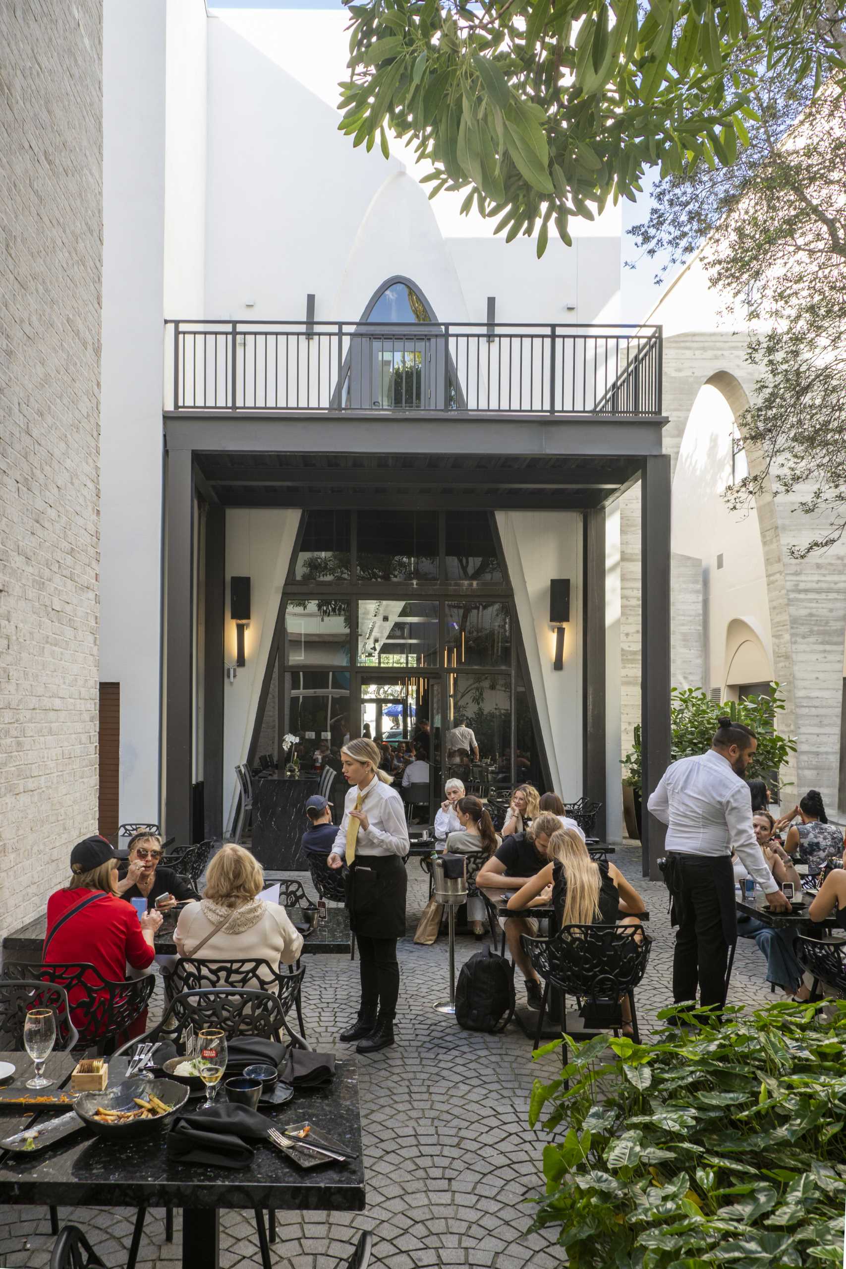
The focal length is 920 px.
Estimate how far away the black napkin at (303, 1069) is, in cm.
266.8
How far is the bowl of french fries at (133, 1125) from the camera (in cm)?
237.7
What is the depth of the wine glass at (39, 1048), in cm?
262.1
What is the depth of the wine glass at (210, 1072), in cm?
246.1
